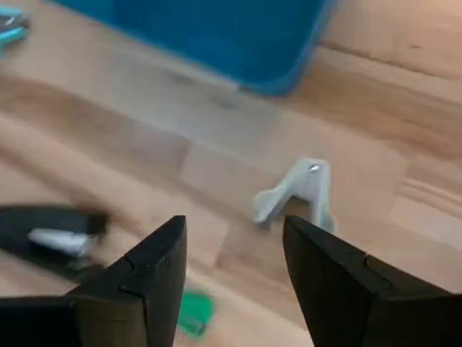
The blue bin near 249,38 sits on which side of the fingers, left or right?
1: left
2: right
2
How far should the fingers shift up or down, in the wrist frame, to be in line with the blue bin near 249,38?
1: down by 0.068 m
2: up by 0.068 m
2
